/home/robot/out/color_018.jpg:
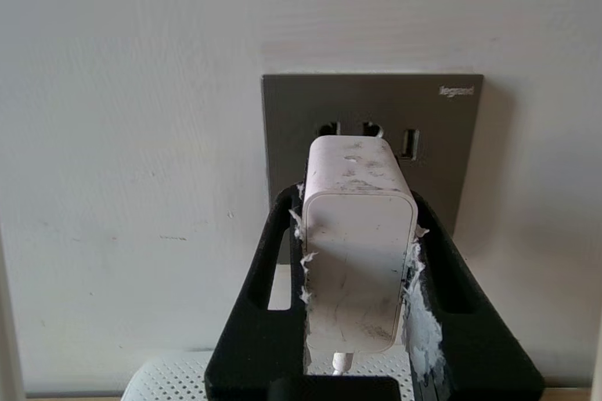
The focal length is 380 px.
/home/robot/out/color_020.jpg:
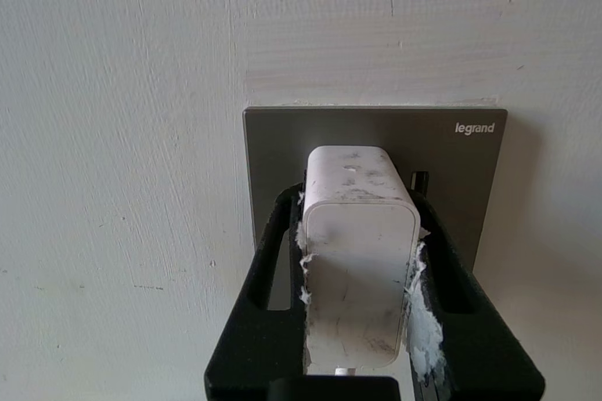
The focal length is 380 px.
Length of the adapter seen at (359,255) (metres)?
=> 0.069m
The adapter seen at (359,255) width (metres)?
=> 0.028m
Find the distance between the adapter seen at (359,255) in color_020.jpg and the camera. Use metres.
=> 0.098m
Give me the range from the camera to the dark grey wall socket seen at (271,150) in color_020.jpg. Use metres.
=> 0.129m
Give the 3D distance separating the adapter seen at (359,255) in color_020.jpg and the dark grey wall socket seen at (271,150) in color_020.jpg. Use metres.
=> 0.052m
